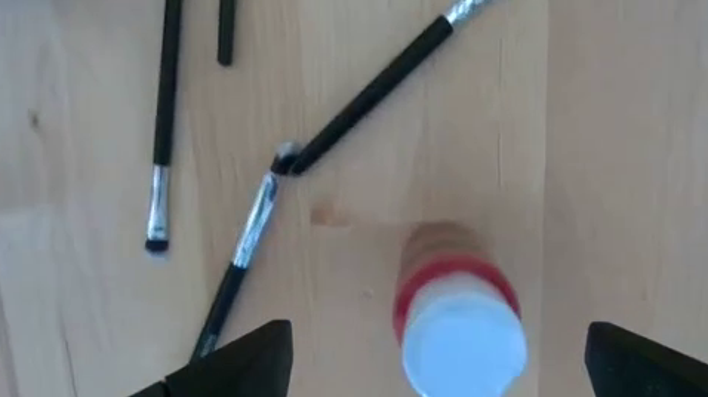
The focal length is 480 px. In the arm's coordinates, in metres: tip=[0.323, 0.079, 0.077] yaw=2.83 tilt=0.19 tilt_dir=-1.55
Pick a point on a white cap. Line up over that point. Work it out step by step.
White cap: at (465, 338)
Spot straight below the gripper: (446, 342)
Error right in the picture ~ 0.004 m
Error up in the picture ~ 0.003 m
Picture right, in the arm's axes = (cos(yaw), sin(yaw)) = (cos(2.83), sin(2.83)) = (-0.952, 0.307)
Picture up, in the arm's axes = (-sin(yaw), cos(yaw)) = (-0.307, -0.952)
Move = error right * picture right + error up * picture up = 0.004 * (-0.952, 0.307) + 0.003 * (-0.307, -0.952) = (-0.005, -0.002) m
Goal = tip + move = (0.323, 0.079) + (-0.005, -0.002) = (0.318, 0.077) m
Length of the move = sqrt((-0.005)**2 + (-0.002)**2) = 0.005 m
Lined up before moving (within 0.02 m)? 0.005 < 0.02, so yes
